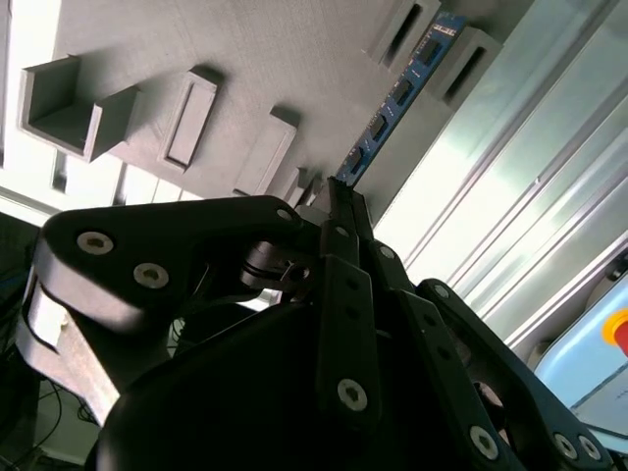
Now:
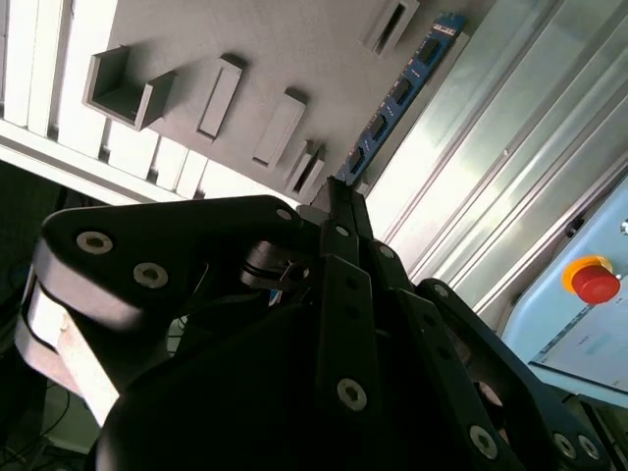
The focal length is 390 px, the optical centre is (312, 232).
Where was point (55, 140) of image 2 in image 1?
[1, 166]
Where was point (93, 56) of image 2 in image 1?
[24, 70]
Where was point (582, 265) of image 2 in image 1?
[626, 317]
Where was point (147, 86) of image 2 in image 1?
[96, 108]
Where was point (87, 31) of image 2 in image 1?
[28, 37]
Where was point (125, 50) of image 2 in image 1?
[74, 61]
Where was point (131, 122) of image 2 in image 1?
[80, 151]
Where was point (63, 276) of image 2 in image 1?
on the gripper
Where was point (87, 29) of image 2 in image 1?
[28, 35]
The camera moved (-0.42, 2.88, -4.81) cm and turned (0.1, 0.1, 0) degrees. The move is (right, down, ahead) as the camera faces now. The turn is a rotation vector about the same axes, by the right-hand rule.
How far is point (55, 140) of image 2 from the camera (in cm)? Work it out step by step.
Same point in image 1: (1, 166)
Lens distortion: small
Corrected for the turn = (1, 166) rotated by (-0.1, -0.1, 0) degrees = (0, 167)
Shift in x = 0 - 55 = -55 px
Pixels from centre = 0 - 312 = -312 px
Depth = (focal length · move right - pixels from centre · move ahead) / shift = (390 · (-0.42) - (-312) · (-4.81)) / (-55) = (-163.8 - 1500.72) / (-55) = -1664.52 / (-55) = 30.3 cm
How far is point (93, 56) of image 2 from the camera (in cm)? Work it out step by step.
Same point in image 1: (24, 70)
Lens distortion: small
Corrected for the turn = (24, 70) rotated by (-0.1, -0.1, 0) degrees = (23, 71)
Shift in x = 23 - 93 = -70 px
Pixels from centre = 23 - 312 = -289 px
Depth = (focal length · move right - pixels from centre · move ahead) / shift = (390 · (-0.42) - (-289) · (-4.81)) / (-70) = (-163.8 - 1390.09) / (-70) = -1553.89 / (-70) = 22.2 cm
